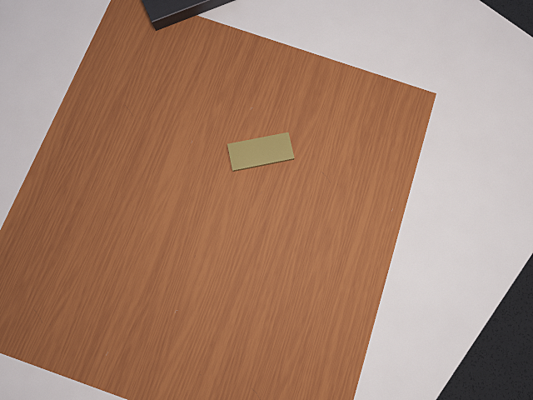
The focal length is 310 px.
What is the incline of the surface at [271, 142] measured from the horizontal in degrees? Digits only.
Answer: 0
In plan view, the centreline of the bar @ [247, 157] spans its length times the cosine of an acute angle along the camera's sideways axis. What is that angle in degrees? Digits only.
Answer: 12
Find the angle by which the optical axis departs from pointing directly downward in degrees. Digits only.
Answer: 9
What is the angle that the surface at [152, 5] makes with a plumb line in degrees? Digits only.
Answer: 90
